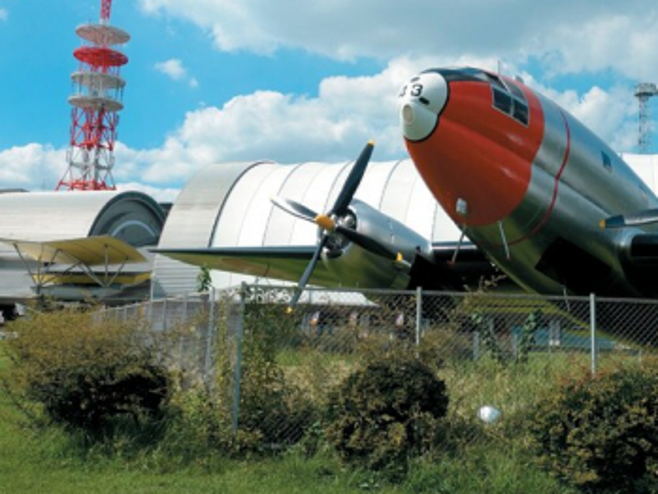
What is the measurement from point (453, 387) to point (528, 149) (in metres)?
5.29

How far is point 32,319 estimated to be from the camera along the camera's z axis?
44.2 feet

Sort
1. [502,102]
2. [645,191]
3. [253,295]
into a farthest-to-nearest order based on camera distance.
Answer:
[645,191], [502,102], [253,295]

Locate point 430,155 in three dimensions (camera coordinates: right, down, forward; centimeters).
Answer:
(174, -156, 1344)

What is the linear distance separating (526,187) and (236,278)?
3680cm

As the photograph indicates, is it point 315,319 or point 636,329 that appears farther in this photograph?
point 636,329

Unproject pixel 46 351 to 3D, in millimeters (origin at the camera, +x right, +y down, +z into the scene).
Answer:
(-3809, 1397, 11030)

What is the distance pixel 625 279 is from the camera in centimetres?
1580

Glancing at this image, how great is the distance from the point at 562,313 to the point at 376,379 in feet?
18.0

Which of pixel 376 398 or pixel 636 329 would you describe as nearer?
pixel 376 398

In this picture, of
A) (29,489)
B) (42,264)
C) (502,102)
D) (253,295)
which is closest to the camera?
(29,489)

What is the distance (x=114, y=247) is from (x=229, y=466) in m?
51.9

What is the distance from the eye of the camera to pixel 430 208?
45443 mm

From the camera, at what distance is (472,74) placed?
43.9ft

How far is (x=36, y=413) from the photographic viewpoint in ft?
43.1

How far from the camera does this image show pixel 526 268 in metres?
15.3

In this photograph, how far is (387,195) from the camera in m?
47.6

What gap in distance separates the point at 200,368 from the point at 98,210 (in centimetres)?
6457

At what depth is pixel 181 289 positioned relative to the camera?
180 feet

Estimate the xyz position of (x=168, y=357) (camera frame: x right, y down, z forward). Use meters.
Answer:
(-2.30, 1.57, 11.70)

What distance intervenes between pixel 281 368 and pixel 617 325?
8426 mm

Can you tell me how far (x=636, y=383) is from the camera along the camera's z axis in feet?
28.1

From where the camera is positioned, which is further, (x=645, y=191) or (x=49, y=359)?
(x=645, y=191)
